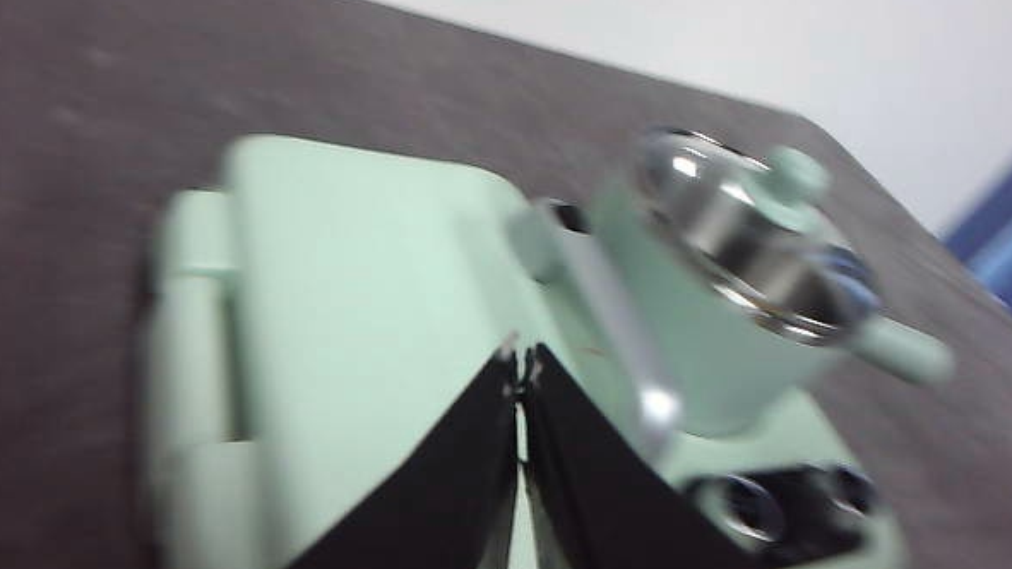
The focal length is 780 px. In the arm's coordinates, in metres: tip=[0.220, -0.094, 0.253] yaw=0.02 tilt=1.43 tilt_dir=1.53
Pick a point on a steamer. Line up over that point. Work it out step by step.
Steamer: at (697, 321)
Going straight down, the gripper lands: below the picture
Gap right in the picture ≈ 0.137 m
Gap up in the picture ≈ 0.195 m
Picture right, in the arm's axes = (cos(yaw), sin(yaw)) = (cos(0.02), sin(0.02)) = (1.000, 0.020)
Picture up, in the arm's axes = (-sin(yaw), cos(yaw)) = (-0.020, 1.000)
Move = gap right × picture right + gap up × picture up = 0.137 × (1.000, 0.020) + 0.195 × (-0.020, 1.000) = (0.133, 0.198) m
Goal = tip + move = (0.220, -0.094) + (0.133, 0.198) = (0.353, 0.104) m
Length of the move = √(0.133² + 0.198²) = 0.239 m
Lined up to begin with (within 0.02 m)? 0.239 ≥ 0.02, so no
